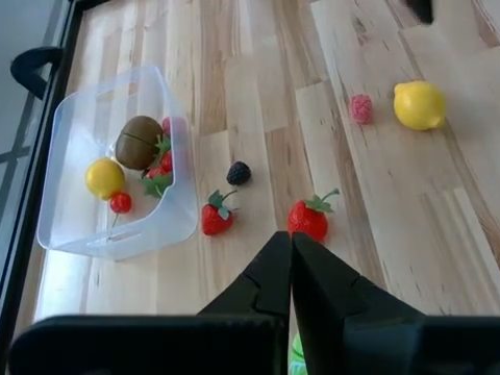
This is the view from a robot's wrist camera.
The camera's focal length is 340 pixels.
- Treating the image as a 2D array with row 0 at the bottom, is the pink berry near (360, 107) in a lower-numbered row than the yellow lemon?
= no
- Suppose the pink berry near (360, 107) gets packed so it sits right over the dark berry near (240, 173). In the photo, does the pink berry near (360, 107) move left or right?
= left
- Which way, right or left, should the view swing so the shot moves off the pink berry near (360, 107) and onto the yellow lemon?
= left
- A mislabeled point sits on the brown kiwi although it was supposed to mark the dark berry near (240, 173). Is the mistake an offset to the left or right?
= left
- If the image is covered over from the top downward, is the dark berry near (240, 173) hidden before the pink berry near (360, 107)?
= no
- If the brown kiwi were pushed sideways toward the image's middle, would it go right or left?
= right
